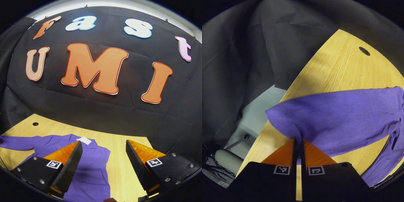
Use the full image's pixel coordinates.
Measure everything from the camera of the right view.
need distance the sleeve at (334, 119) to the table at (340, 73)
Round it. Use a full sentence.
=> Taking depth into account, the sleeve at (334, 119) and the table at (340, 73) are 13 cm apart.
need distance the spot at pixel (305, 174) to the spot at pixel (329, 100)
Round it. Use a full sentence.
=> Taking depth into account, the spot at pixel (305, 174) and the spot at pixel (329, 100) are 15 cm apart.
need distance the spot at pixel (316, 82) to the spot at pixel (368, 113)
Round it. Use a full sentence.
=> Taking depth into account, the spot at pixel (316, 82) and the spot at pixel (368, 113) are 15 cm apart.
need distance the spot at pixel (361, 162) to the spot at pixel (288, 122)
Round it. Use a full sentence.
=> Taking depth into account, the spot at pixel (361, 162) and the spot at pixel (288, 122) are 22 cm apart.
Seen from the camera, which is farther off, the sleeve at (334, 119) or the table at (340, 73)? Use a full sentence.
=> Comparing the sleeve at (334, 119) with the table at (340, 73), the object at greater depth is the table.
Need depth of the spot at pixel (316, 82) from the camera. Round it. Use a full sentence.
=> From the lens, the spot at pixel (316, 82) is about 19 cm away.
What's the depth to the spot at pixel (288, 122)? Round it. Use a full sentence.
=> The estimated depth of the spot at pixel (288, 122) from the camera is 15 cm.
